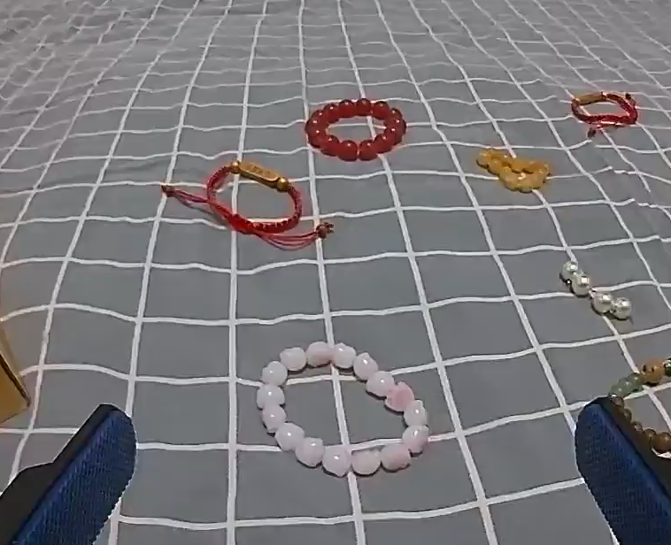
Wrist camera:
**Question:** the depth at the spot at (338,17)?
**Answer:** 61 centimetres, roughly.

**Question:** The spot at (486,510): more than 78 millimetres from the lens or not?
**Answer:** Yes.

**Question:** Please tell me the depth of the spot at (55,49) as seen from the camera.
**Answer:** Somewhere near 56 centimetres.

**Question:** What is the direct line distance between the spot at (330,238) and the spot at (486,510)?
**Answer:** I'd say 17 centimetres.

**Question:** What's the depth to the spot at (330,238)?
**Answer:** I'd estimate 31 centimetres.

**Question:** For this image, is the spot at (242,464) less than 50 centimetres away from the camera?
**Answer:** Yes.

